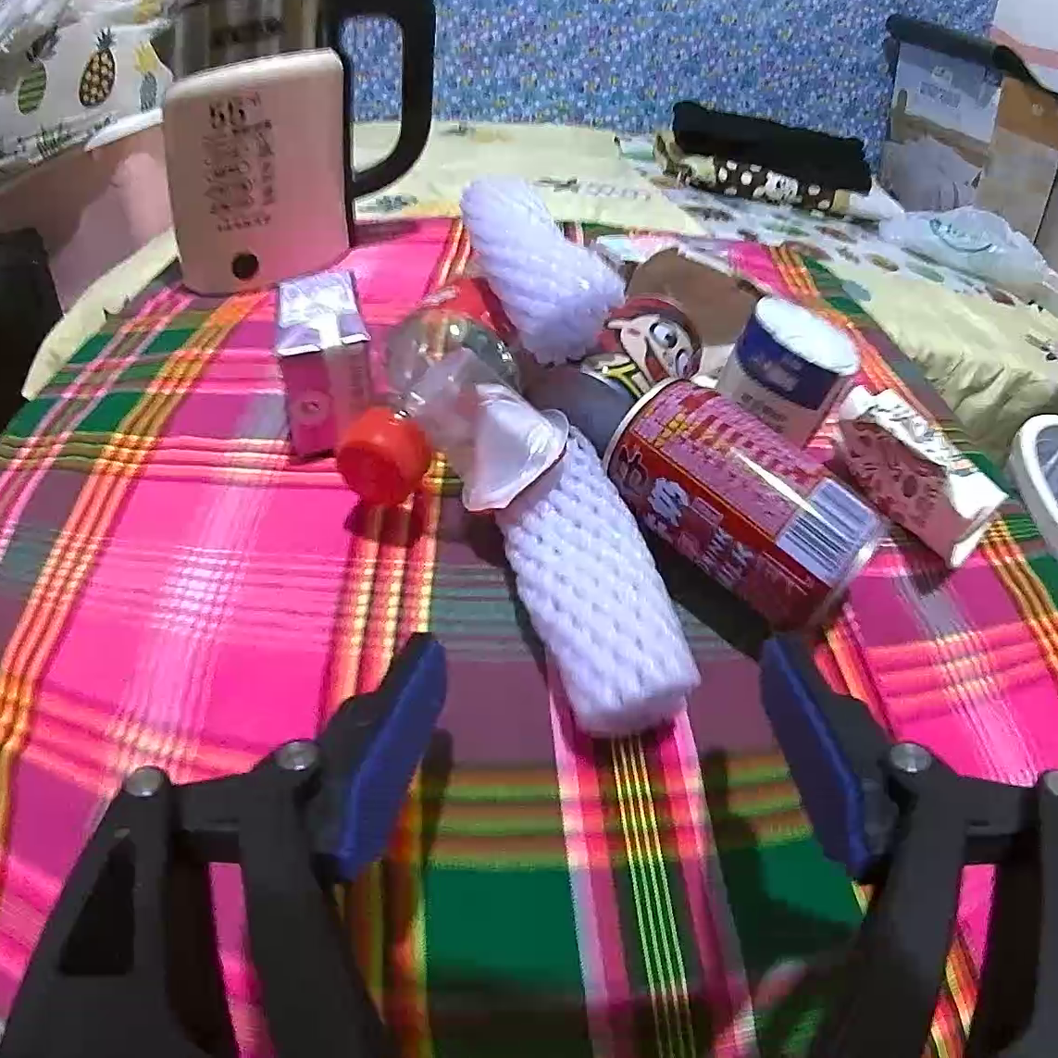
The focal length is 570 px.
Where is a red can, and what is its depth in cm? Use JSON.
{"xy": [745, 504], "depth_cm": 15.8}
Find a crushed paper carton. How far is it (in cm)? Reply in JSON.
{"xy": [899, 458], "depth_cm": 20.8}
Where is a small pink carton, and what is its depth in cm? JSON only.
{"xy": [323, 337], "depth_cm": 18.5}
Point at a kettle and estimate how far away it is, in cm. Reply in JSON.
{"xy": [256, 111], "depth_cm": 23.7}
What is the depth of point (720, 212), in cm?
84.5
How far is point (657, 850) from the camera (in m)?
0.12
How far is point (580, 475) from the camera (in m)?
0.18
